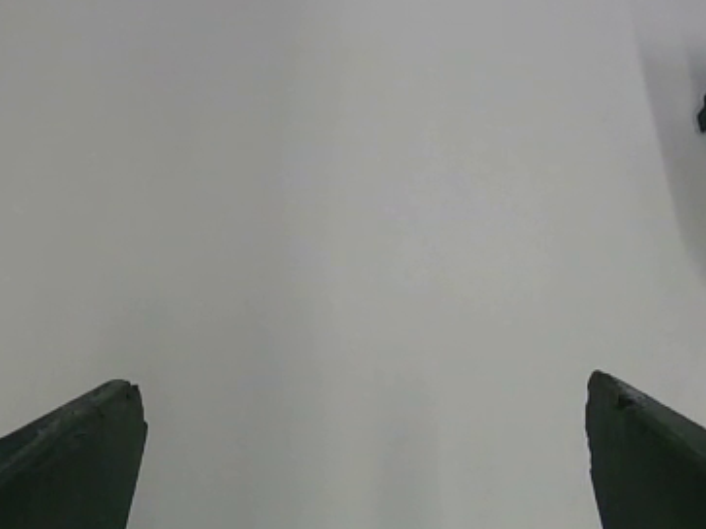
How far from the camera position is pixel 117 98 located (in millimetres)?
459

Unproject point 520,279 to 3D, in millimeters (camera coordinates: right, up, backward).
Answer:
(94, -8, -428)

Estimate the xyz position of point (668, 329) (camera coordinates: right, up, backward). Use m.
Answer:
(0.177, -0.037, -0.423)

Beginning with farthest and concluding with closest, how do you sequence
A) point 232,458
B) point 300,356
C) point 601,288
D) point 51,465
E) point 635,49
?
point 635,49, point 601,288, point 300,356, point 232,458, point 51,465

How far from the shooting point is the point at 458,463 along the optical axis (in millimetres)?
376

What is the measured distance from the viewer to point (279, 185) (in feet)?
1.45

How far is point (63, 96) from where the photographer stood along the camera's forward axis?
456mm

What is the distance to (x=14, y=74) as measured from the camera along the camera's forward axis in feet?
1.51

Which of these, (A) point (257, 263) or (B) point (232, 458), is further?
(A) point (257, 263)

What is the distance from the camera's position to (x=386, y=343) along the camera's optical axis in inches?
15.83

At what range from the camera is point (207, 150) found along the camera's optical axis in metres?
0.45

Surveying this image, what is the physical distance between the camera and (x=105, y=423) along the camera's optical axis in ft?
0.42

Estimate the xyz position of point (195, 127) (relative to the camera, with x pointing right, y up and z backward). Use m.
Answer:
(-0.093, 0.081, -0.455)

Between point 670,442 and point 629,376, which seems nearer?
point 670,442

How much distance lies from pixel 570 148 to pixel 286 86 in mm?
180

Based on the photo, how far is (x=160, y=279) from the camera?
406mm

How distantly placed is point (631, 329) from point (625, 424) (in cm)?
31.8

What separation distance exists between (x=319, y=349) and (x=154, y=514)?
0.12 meters

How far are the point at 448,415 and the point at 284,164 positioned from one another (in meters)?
0.17

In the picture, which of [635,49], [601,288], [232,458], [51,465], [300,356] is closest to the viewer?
[51,465]

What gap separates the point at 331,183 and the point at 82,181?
141 mm

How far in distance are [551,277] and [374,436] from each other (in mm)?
139

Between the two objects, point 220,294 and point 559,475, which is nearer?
point 559,475
